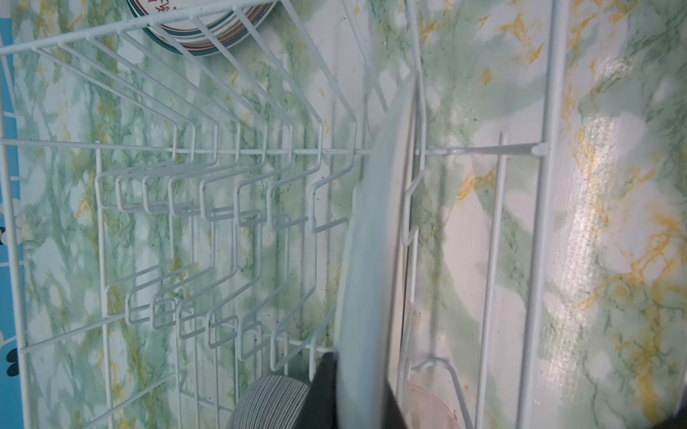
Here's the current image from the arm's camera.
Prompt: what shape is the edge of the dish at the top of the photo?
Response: its edge is curved, like part of a circle.

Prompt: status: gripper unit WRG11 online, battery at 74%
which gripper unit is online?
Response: the gripper unit online is WRG11.

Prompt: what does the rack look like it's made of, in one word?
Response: wire

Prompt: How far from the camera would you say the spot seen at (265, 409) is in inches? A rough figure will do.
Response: Approx. 9 inches.

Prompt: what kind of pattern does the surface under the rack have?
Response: marble-like green and yellow veining

